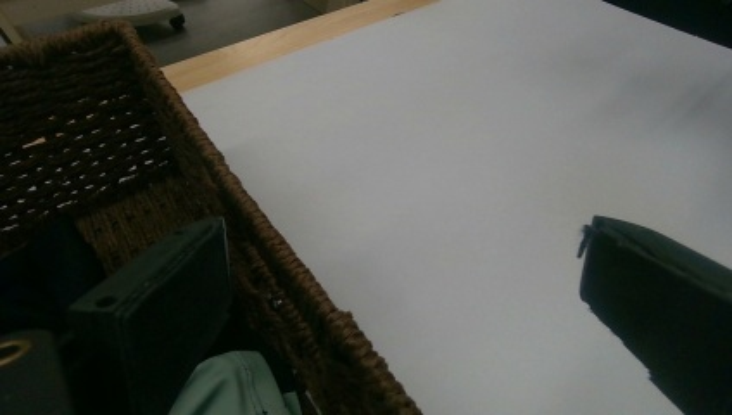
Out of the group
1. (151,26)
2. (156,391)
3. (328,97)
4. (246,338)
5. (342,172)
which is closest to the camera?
(156,391)

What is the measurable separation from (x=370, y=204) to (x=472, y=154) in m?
0.110

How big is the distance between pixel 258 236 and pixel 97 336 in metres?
0.095

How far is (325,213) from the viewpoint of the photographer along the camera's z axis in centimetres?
29.0

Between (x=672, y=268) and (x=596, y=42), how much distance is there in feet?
1.712

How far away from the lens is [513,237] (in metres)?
0.281

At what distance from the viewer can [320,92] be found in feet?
1.276

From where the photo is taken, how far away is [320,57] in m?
0.432

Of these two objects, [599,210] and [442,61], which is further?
[442,61]

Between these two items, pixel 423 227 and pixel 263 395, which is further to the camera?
pixel 423 227

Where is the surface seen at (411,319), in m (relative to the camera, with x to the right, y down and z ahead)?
(0.029, 0.071, 0.238)

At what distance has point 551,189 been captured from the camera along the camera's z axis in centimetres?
31.3

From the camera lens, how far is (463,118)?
14.56 inches

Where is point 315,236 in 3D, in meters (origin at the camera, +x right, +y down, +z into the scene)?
(-0.038, 0.021, 0.276)

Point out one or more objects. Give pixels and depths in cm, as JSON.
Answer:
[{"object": "wicker basket", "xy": [130, 146], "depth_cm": 27.2}, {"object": "white bench", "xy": [449, 146], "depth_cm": 34.2}]

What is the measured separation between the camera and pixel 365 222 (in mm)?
286

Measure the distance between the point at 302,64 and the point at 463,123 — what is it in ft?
0.630

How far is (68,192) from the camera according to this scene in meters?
0.262
